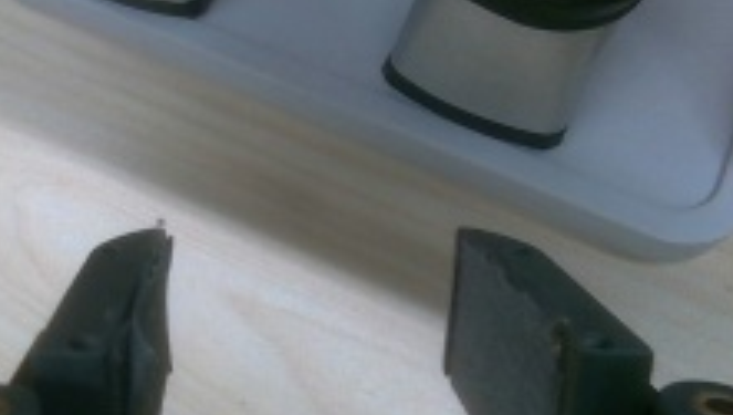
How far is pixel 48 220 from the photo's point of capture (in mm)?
186

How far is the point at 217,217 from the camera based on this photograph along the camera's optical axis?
190 millimetres

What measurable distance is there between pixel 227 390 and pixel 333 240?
4.7cm

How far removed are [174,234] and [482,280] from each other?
0.112 m

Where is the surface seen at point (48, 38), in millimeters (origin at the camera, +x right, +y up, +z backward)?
(-98, 52, -211)

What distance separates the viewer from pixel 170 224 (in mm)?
189

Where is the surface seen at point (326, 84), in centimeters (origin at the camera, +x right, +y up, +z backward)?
(-1.2, 3.3, -20.0)

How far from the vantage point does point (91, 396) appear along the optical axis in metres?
0.067

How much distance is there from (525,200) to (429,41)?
48 mm

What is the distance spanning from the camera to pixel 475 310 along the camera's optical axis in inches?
3.93

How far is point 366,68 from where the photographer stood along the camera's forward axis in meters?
0.203

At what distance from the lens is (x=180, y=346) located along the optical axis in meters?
0.175

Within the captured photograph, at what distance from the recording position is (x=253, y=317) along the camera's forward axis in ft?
0.590

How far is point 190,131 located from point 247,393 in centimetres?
7.6

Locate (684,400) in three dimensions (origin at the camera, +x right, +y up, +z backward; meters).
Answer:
(0.030, -0.019, -0.074)

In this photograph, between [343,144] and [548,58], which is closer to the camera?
[548,58]

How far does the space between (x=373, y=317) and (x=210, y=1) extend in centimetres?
10.3

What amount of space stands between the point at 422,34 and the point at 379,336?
75 mm

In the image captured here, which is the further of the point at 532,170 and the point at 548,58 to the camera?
the point at 532,170

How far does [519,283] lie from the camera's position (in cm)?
8.9
